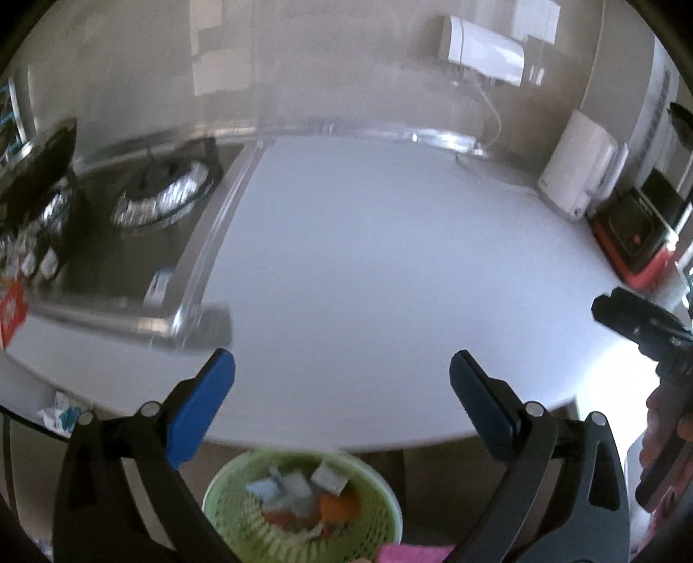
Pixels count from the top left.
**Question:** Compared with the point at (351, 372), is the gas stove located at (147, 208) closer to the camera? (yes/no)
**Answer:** no

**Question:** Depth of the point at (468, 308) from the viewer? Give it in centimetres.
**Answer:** 27.4 centimetres

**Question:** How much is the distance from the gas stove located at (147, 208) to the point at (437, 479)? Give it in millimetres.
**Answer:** 811 millimetres

